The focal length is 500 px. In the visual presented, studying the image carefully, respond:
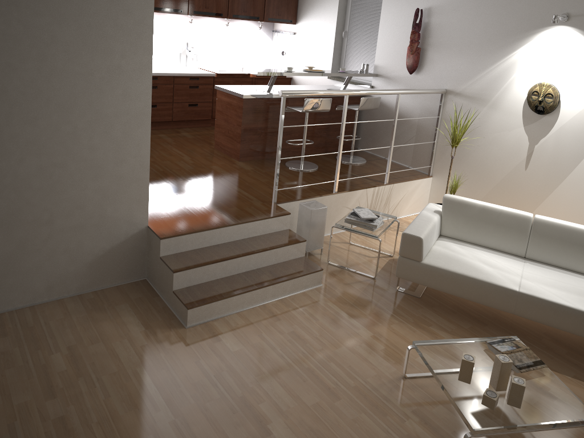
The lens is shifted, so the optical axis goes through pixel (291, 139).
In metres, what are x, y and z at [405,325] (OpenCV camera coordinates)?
(0.83, 1.38, 3.68)

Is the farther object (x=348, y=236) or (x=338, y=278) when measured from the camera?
(x=348, y=236)

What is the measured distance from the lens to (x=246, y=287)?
3710 millimetres

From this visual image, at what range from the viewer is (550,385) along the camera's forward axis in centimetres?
281

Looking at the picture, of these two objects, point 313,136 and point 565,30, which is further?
point 313,136

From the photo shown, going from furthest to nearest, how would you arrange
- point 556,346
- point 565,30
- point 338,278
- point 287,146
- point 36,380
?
point 287,146
point 565,30
point 338,278
point 556,346
point 36,380

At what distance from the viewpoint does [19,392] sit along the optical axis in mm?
2727

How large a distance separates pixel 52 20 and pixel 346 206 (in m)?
3.26

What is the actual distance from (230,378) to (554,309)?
225 cm

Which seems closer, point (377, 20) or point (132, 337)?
point (132, 337)

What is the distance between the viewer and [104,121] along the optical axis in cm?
350

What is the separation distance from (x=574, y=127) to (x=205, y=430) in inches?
159

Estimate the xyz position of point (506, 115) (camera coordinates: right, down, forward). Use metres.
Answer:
(2.22, -0.24, 5.18)

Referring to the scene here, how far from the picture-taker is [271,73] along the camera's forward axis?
5.57 metres

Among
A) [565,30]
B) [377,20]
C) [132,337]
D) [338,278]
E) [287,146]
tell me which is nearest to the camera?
[132,337]

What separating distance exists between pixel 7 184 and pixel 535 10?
4.77 meters

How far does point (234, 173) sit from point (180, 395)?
276 centimetres

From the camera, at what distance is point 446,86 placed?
5.74 metres

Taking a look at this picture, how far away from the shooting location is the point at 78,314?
11.3 ft

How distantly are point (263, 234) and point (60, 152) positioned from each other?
176 cm

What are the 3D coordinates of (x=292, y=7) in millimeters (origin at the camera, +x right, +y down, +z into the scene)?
(13, -2045, 7774)

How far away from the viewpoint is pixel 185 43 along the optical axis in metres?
7.30

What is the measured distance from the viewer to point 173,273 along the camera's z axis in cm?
355
